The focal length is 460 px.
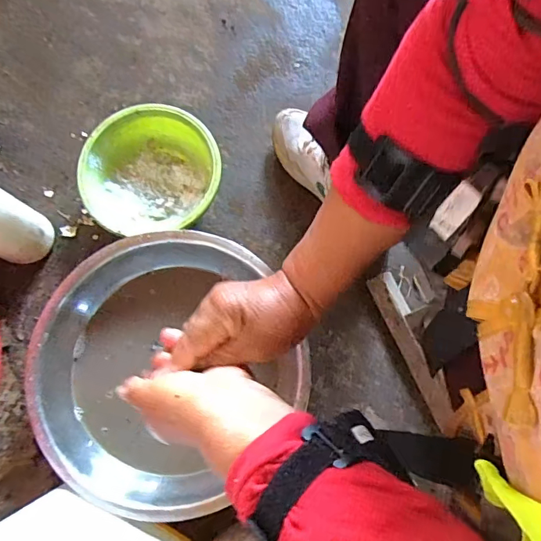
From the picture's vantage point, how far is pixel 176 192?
26.95 inches

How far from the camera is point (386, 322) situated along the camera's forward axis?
0.645m

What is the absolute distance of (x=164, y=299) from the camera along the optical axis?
632 mm

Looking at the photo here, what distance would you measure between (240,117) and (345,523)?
2.013ft

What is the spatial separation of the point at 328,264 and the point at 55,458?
1.375ft

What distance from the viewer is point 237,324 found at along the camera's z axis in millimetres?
339

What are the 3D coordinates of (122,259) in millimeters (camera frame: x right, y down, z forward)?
(-191, -15, 592)

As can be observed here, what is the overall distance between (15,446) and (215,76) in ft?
1.995

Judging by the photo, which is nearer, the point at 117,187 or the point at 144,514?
the point at 144,514

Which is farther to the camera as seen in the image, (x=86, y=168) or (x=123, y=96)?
(x=123, y=96)

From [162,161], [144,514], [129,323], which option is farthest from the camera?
[162,161]

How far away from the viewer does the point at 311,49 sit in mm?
741

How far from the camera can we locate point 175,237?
1.941 feet

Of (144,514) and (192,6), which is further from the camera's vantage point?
(192,6)

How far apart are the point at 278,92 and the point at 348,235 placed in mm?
466

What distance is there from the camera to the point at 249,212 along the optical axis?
684mm

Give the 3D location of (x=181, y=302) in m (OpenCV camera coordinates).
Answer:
(-0.123, 0.044, 0.632)

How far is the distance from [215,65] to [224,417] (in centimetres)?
60.7

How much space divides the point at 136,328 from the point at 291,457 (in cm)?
40.5

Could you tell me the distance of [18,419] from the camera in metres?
0.613

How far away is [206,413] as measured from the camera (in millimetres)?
309

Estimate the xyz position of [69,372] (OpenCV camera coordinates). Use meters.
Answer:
(-0.254, 0.129, 0.578)

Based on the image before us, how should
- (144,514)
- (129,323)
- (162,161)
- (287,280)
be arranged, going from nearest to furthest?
(287,280) < (144,514) < (129,323) < (162,161)
